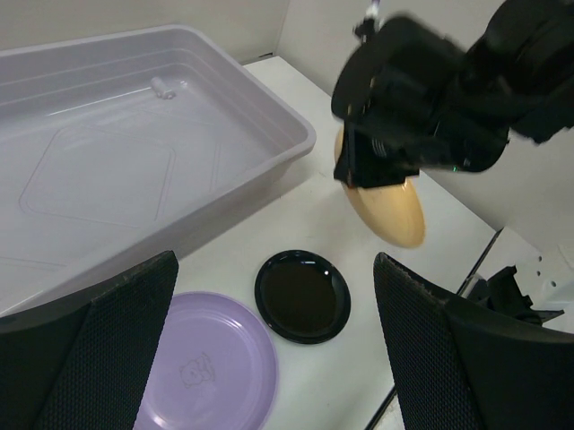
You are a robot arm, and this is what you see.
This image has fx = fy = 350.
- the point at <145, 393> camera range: 40.3 cm
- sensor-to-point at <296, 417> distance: 43.8 cm
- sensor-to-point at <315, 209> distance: 65.1 cm
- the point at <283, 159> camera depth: 54.0 cm
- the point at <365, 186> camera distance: 33.9 cm
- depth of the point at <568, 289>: 41.8 cm
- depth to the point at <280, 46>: 95.8 cm
